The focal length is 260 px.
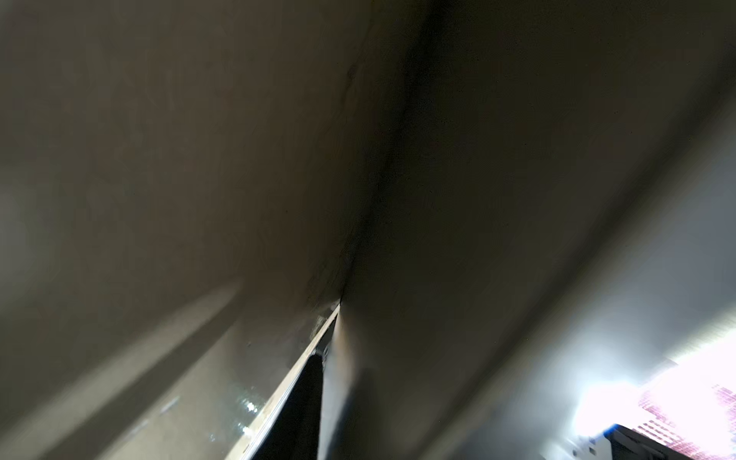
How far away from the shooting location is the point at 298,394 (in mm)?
82

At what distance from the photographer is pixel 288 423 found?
0.236ft

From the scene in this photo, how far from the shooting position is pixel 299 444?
0.07m

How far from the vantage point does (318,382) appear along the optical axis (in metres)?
0.09

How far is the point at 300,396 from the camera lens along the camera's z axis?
0.08 metres

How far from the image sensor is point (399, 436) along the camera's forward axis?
6.4 centimetres

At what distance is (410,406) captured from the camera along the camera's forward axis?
0.320 ft

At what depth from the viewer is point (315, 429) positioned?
8.8cm
